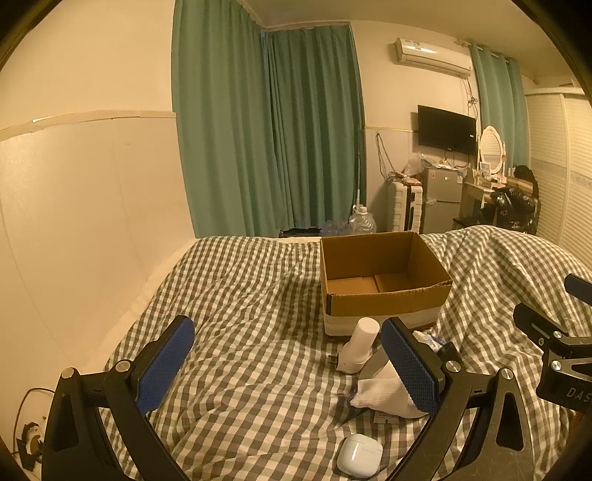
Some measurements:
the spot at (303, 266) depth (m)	0.573
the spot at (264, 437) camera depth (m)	0.167
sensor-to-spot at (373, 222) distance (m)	1.801
